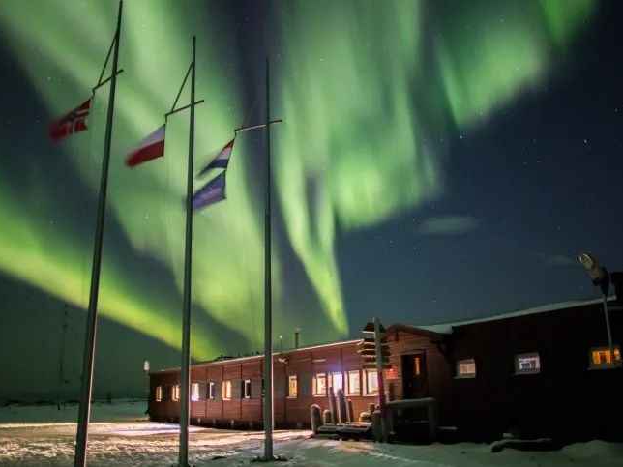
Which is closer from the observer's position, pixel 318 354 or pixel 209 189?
pixel 209 189

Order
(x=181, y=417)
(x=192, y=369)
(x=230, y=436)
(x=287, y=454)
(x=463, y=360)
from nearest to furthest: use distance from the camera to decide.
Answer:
1. (x=181, y=417)
2. (x=287, y=454)
3. (x=463, y=360)
4. (x=230, y=436)
5. (x=192, y=369)

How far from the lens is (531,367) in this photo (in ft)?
65.5

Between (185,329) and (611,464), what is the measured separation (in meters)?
11.7

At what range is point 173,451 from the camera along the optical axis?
2060 cm

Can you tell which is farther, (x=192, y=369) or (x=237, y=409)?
(x=192, y=369)

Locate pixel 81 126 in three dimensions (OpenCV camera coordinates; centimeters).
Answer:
(-634, -296, 1632)

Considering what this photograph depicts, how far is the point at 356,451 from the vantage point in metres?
17.9

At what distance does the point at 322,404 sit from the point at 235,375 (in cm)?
1005

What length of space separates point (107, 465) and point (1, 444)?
796 cm

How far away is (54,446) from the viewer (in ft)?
70.0

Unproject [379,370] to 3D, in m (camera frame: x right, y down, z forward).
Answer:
(2.38, 4.80, 20.50)

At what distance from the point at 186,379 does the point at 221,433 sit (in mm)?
18046

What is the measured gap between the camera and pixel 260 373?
35667mm

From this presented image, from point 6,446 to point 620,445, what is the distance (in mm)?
20233

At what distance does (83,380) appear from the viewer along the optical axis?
13170mm

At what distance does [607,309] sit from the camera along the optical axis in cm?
1548

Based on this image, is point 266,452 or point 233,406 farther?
point 233,406

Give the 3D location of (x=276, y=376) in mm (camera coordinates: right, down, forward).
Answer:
(-2074, 8437, 34654)

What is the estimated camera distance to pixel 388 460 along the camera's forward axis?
1605cm

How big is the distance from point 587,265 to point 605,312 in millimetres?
1405

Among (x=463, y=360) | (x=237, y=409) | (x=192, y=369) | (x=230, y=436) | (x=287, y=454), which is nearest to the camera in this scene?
(x=287, y=454)

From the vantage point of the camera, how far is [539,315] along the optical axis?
1988 centimetres
